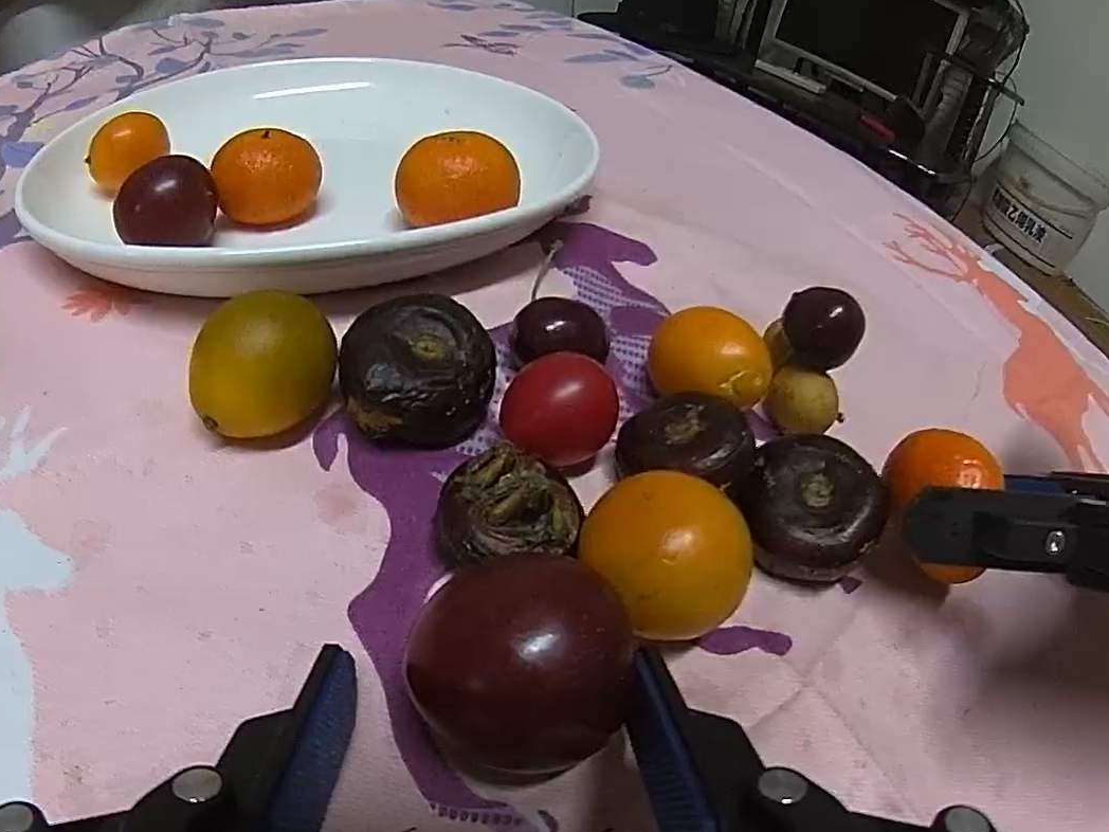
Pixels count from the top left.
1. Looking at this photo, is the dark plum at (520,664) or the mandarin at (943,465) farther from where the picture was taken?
mandarin
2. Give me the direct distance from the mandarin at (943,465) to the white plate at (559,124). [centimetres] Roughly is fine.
24
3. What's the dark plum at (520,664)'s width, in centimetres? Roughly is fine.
4
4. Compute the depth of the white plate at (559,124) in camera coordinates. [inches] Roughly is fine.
11
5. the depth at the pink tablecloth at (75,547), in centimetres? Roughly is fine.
14
